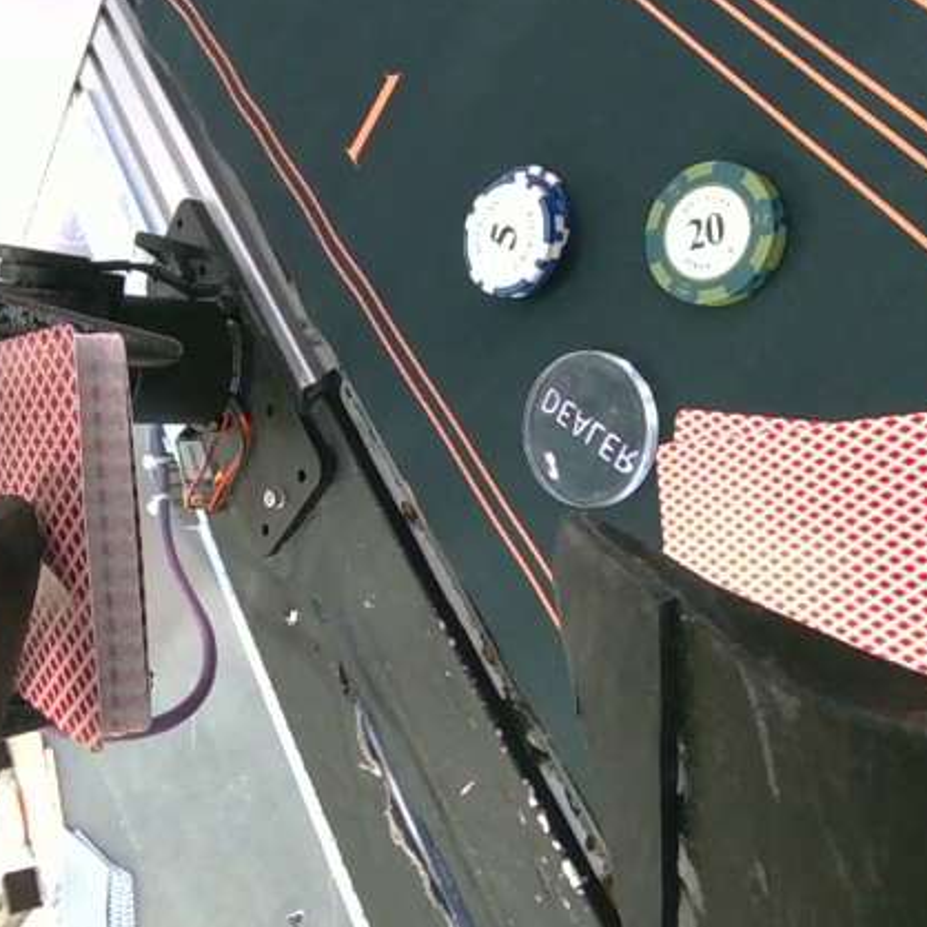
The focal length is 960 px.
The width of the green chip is 40 millimetres.
